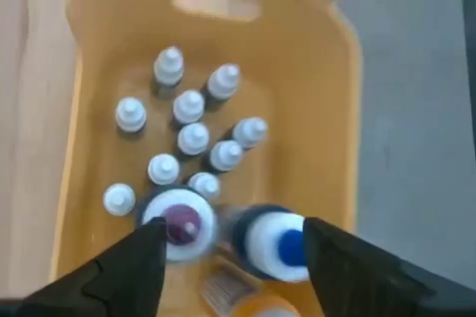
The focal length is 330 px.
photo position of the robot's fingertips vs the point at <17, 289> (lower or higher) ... Higher
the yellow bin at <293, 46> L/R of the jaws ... Right
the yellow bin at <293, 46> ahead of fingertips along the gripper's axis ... 10.0 cm
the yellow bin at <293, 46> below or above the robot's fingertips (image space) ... Above
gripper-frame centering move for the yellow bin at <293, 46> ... Right by 4.2 cm, then up by 6.0 cm
